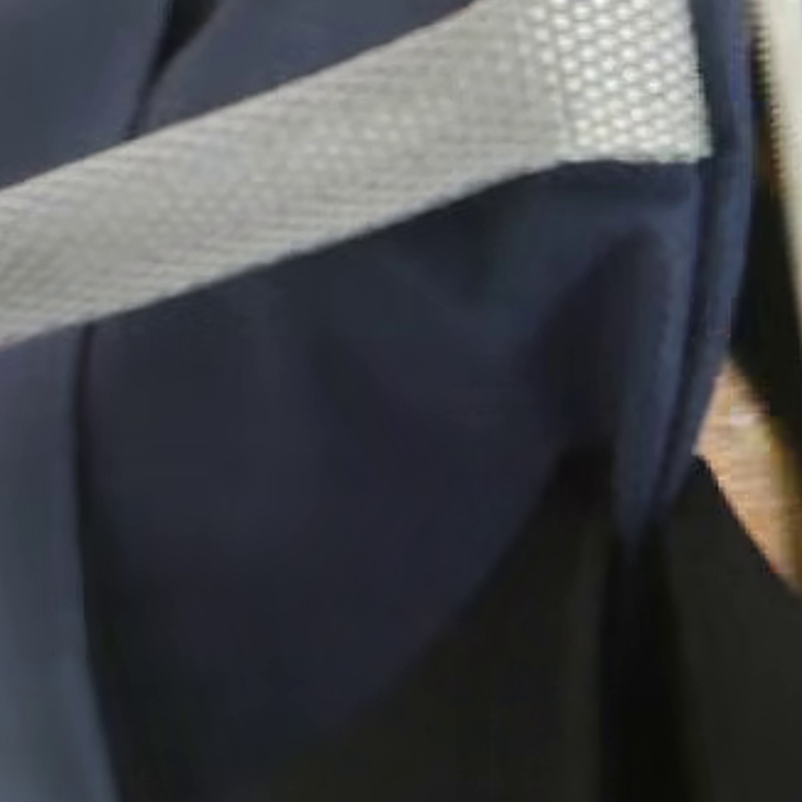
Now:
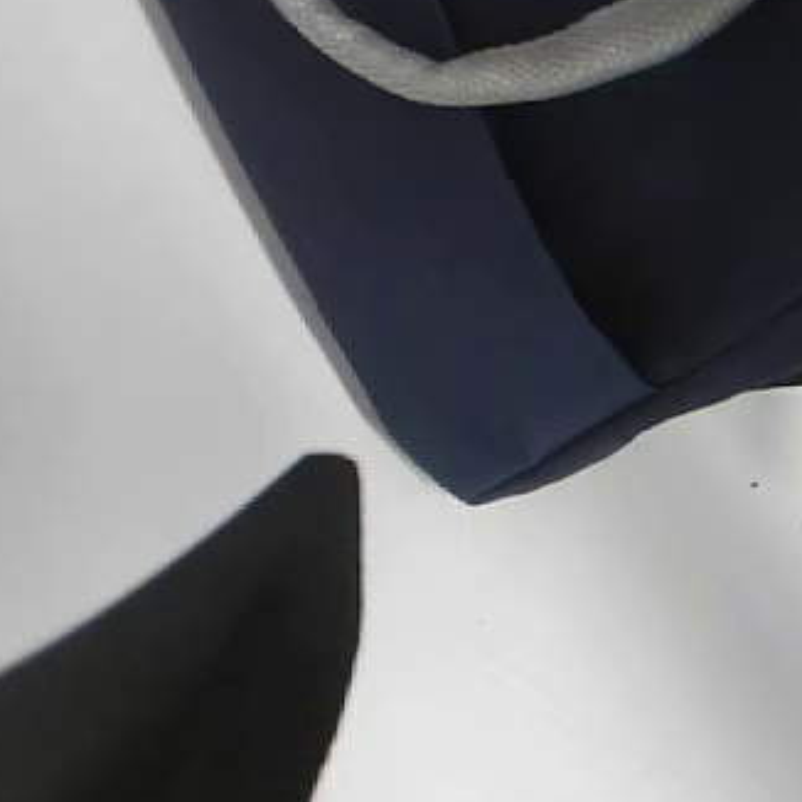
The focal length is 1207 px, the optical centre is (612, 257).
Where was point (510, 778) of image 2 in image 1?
out of view
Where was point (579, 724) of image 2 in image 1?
out of view
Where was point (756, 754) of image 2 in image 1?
out of view
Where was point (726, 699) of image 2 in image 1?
out of view
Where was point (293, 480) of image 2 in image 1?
on the gripper
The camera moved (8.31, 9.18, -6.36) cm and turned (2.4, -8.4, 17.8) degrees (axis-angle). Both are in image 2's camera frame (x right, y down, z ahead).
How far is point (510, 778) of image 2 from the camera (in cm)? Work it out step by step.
In image 1: out of view, so can't triangulate
Depth by eye ≈ 33.8 cm
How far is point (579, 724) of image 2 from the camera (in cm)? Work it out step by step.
In image 1: out of view, so can't triangulate
Depth by eye ≈ 34.8 cm
